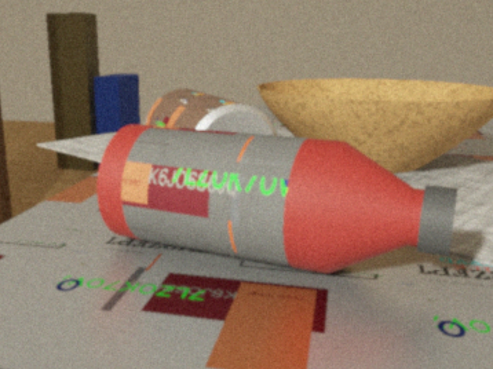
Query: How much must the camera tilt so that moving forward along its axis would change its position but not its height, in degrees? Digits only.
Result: 15
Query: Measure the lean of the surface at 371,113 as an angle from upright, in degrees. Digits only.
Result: 31
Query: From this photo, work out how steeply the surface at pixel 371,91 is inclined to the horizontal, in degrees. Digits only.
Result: 56
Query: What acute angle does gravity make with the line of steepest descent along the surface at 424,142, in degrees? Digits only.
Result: 45
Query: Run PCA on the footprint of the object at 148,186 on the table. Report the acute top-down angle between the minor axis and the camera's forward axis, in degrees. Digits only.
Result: 22
